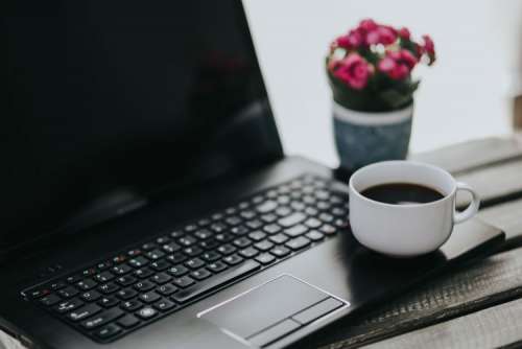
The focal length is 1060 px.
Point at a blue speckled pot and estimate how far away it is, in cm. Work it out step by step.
Location: (371, 135)
Opposite edges: (335, 139), (410, 132)
Size in pixels = sqrt((410 - 335)^2 + (139 - 132)^2) = 75 px
Physical size: about 8.0 cm
Distance = focal length * physical size / size in pixels = 1060 * 8.0 / 75 = 113.1 cm
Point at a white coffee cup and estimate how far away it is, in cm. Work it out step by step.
Location: (408, 216)
Opposite edges: (350, 211), (478, 206)
Size in pixels = sqrt((478 - 350)^2 + (211 - 206)^2) = 128 px
Physical size: about 11.6 cm
Distance = focal length * physical size / size in pixels = 1060 * 11.6 / 128 = 96.1 cm
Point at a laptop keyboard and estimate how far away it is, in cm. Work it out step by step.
Location: (194, 260)
Opposite edges: (53, 313), (345, 198)
Size in pixels = sqrt((345 - 53)^2 + (313 - 198)^2) = 314 px
Physical size: about 29.1 cm
Distance = focal length * physical size / size in pixels = 1060 * 29.1 / 314 = 98.2 cm
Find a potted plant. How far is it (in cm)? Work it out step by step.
Location: (374, 91)
Opposite edges: (363, 165), (384, 25)
Size in pixels = sqrt((384 - 363)^2 + (165 - 25)^2) = 142 px
Physical size: about 14.9 cm
Distance = focal length * physical size / size in pixels = 1060 * 14.9 / 142 = 111.2 cm
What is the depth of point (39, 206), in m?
1.019
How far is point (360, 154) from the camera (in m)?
1.139
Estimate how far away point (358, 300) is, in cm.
91.8
